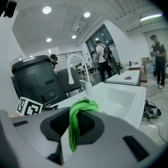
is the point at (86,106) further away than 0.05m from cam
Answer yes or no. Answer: yes
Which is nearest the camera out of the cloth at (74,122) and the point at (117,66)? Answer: The cloth at (74,122) is in front.
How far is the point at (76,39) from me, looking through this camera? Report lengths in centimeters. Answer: Around 447.8cm.
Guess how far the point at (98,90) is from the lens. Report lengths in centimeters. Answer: 50.8cm.
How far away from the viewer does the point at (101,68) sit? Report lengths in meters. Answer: About 1.706m from the camera.
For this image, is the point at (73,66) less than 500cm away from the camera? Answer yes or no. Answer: no
